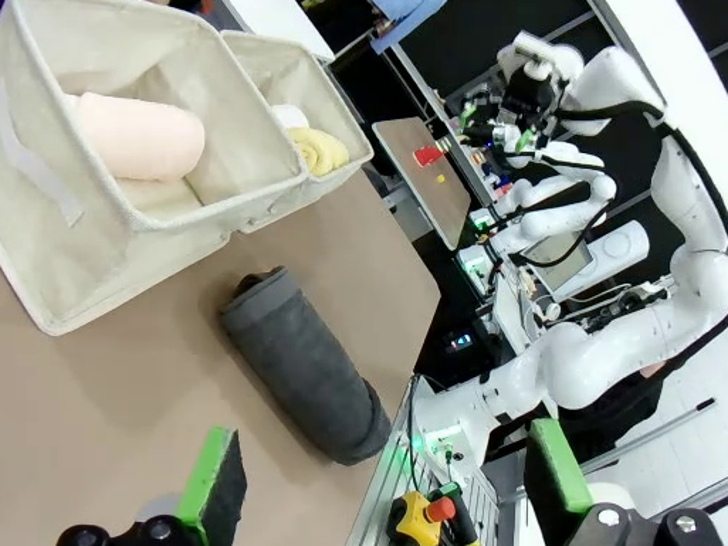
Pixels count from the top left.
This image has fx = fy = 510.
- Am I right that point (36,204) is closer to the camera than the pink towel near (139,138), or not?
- yes
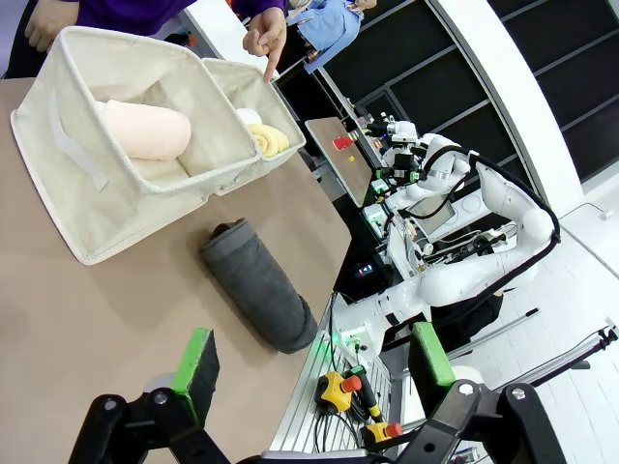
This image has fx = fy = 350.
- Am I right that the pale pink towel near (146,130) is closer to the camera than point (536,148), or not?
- yes
